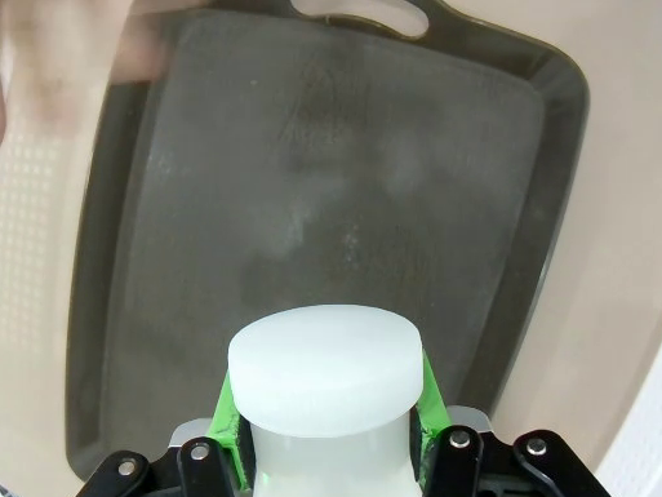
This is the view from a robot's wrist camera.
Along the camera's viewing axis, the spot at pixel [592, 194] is 265 mm out.
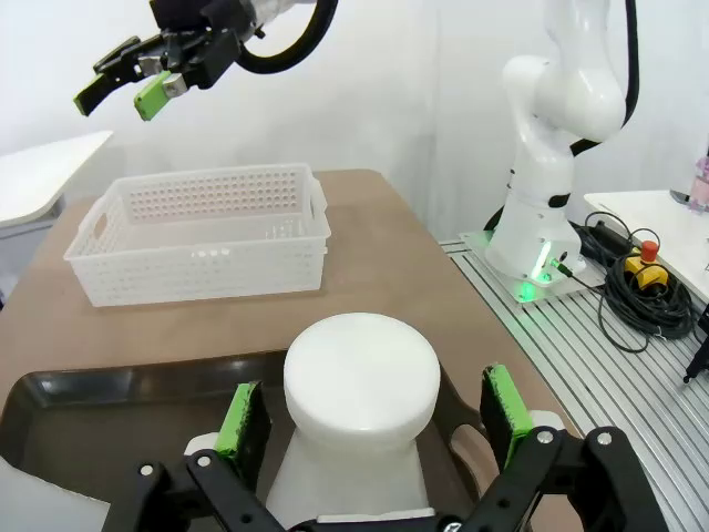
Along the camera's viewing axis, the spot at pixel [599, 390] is 523 mm out.
